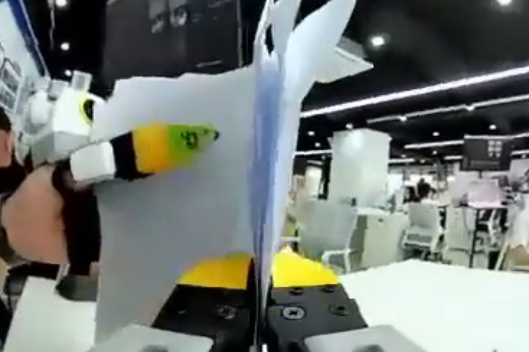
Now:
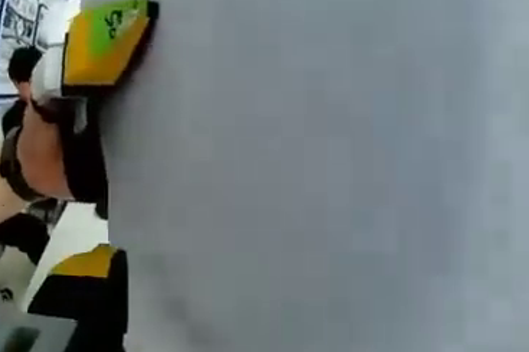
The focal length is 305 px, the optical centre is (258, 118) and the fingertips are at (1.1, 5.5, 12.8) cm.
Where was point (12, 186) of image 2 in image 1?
out of view
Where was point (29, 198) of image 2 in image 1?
[12, 264]
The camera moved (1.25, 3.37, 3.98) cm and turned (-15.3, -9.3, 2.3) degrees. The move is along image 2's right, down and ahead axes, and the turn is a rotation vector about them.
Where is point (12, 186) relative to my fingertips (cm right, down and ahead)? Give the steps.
Same point in image 1: out of view, so can't triangulate
Estimated depth: about 18.7 cm
Right of the camera: about -20.5 cm
Down from the camera: about 5.7 cm
Offset = (right, down, depth) - fingertips = (-20.5, 5.7, 18.7) - (1.1, 5.5, 12.8) = (-21.6, 0.2, 5.9) cm
Would closing now pinch that exact spot? no
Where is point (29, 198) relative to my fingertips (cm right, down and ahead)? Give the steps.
Same point in image 1: (12, 264)
Lens distortion: too large to triangulate
Estimated depth: about 19.8 cm
Right of the camera: about -19.4 cm
Down from the camera: about 6.8 cm
Offset = (right, down, depth) - fingertips = (-19.4, 6.8, 19.8) - (1.1, 5.5, 12.8) = (-20.5, 1.3, 7.0) cm
Would closing now pinch that exact spot? no
